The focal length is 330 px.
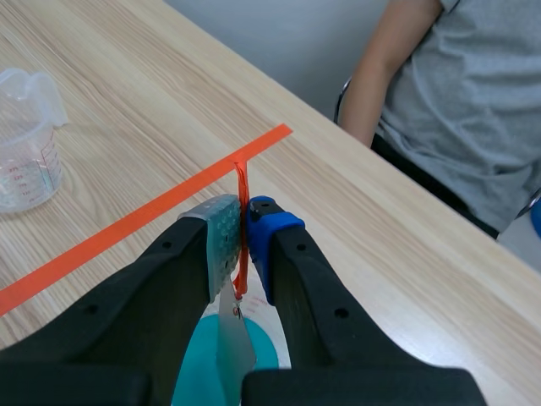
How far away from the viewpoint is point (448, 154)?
0.630 metres

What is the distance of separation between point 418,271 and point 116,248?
1.016 ft

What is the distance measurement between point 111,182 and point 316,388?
1.168ft

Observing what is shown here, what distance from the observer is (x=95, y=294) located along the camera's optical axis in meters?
0.067

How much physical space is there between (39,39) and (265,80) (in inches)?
12.80

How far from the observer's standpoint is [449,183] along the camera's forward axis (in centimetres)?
62.6

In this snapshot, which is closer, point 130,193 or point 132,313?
point 132,313

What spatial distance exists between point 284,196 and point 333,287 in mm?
309

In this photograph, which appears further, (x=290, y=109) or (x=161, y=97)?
(x=290, y=109)

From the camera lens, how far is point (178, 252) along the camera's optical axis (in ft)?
0.275

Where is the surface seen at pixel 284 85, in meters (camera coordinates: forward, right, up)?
(0.975, 0.027, 0.341)

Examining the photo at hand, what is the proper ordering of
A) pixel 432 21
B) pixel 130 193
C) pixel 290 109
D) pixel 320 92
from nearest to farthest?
1. pixel 130 193
2. pixel 290 109
3. pixel 432 21
4. pixel 320 92

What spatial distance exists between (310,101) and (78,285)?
2.894 feet

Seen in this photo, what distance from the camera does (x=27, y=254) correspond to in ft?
0.941

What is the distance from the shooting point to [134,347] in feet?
0.224

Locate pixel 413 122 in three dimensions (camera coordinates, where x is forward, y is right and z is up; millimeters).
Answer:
(654, 275, 158)

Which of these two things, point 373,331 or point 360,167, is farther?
point 360,167

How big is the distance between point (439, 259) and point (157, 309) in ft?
1.202

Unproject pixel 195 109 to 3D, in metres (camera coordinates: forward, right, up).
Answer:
(0.440, -0.106, 0.122)

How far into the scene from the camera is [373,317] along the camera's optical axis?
1.039ft

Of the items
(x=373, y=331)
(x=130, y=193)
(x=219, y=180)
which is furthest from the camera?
(x=219, y=180)

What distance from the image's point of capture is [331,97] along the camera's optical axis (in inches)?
39.86

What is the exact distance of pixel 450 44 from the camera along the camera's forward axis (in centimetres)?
60.4
